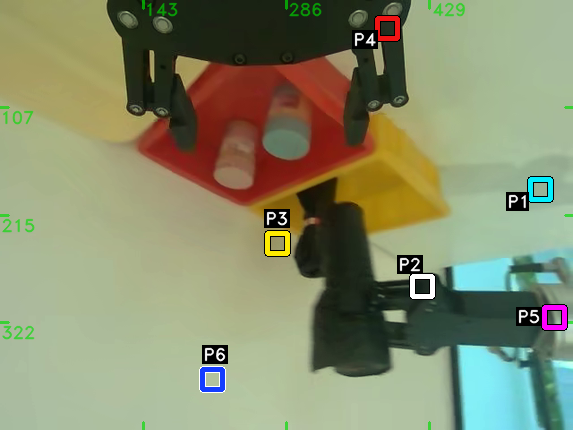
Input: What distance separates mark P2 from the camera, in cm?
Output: 26.8 cm.
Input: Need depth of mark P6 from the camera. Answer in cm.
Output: 44.4 cm.
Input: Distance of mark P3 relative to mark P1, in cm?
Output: 40.3 cm.
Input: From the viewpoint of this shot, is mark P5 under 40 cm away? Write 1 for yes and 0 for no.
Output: 1
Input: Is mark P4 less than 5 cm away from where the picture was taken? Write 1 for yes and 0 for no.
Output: 0
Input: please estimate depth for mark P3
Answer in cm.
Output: 57.4 cm.
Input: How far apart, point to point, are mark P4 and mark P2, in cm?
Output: 21.1 cm.
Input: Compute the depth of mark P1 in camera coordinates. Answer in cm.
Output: 51.3 cm.
